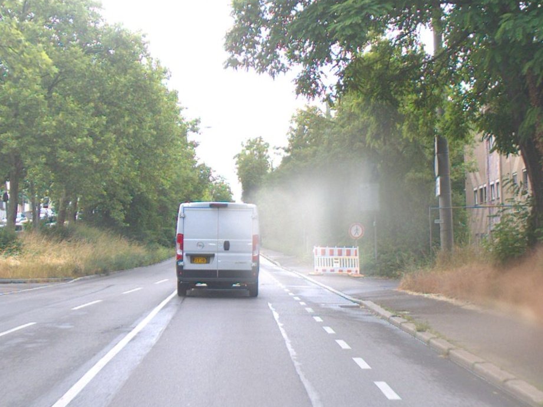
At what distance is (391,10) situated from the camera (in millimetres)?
18220

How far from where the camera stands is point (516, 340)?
40.7ft

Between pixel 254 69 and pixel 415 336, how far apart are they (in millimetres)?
7554

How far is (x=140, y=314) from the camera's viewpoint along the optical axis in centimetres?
1803

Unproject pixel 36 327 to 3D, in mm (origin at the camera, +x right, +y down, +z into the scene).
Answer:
(-3919, 1972, 15807)

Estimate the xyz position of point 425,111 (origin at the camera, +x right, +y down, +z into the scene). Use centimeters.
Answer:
(383, -218, 2377)

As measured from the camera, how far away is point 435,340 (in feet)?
43.4

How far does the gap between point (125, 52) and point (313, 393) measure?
3565 centimetres

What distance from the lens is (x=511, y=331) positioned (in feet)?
44.1

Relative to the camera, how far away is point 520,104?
17586 millimetres

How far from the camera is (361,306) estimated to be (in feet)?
64.5

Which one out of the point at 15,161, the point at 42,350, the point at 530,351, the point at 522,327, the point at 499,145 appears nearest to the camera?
the point at 530,351

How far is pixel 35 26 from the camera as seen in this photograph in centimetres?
3794

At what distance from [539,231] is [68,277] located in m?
19.8

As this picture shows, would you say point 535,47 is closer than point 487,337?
No

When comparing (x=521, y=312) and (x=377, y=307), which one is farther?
(x=377, y=307)

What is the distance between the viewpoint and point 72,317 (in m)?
17.9

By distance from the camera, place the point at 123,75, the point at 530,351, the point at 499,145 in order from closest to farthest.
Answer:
the point at 530,351, the point at 499,145, the point at 123,75

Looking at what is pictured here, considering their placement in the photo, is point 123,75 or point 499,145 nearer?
point 499,145

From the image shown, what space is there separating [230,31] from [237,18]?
39 centimetres

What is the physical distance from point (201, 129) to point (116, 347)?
51.5 metres

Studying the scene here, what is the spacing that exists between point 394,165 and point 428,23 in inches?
646

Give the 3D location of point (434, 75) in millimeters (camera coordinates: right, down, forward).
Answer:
(3836, -2893, 22573)
